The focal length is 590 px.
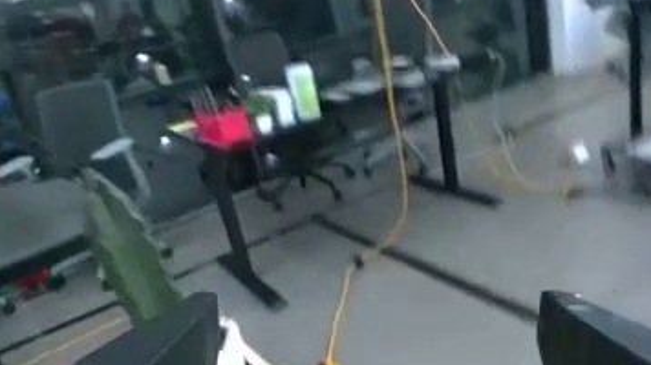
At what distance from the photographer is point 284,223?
12.088 ft

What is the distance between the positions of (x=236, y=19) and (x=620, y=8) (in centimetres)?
230.3

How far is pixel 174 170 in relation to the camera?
4.002 m

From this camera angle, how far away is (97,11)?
379.0cm

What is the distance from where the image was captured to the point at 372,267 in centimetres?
294.2

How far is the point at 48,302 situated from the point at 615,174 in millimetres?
3233

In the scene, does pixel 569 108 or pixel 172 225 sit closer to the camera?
pixel 172 225

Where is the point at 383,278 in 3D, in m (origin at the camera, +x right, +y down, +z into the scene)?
(0.273, 0.455, 2.801)

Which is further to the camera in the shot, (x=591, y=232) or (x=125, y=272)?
(x=591, y=232)

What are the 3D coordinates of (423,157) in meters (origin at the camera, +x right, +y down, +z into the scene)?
(0.680, -0.168, 4.157)

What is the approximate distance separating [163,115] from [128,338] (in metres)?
4.016

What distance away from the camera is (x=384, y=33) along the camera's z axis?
10.499ft

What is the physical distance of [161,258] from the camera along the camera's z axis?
0.671 metres

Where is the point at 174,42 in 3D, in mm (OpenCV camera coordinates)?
(-991, -917, 3979)

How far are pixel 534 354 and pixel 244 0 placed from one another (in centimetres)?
293.0

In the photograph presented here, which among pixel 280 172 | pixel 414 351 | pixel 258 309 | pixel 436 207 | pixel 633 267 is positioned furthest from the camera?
pixel 280 172

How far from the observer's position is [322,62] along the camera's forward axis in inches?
116.86

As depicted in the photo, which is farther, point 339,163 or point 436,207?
point 339,163

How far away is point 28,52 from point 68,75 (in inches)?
10.18

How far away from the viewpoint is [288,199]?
4072mm

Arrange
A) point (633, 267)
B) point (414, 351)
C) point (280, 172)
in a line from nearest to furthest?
point (414, 351), point (633, 267), point (280, 172)

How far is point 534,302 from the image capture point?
7.803 feet

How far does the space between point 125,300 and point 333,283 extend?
2.231 m
